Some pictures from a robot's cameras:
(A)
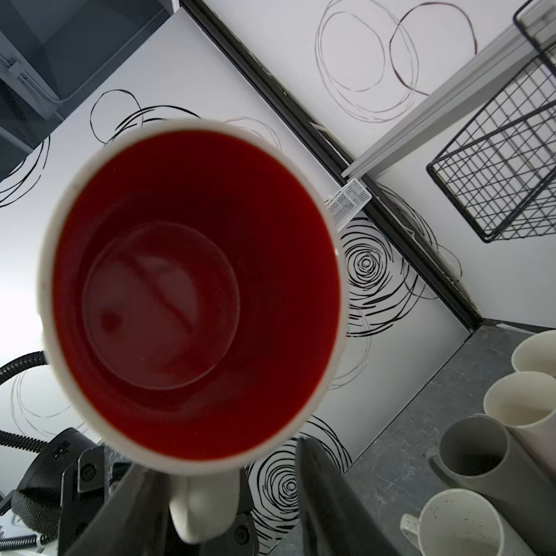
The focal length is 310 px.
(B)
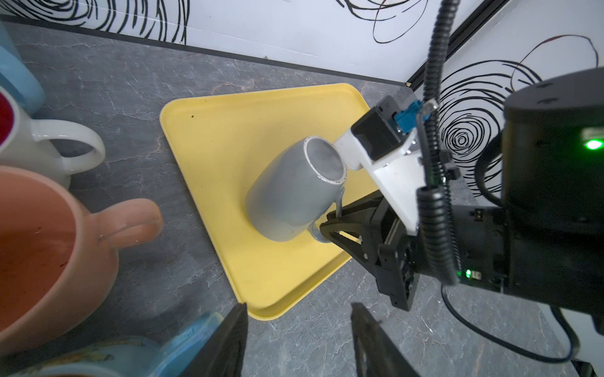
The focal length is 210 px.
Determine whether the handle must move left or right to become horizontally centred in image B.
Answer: Right.
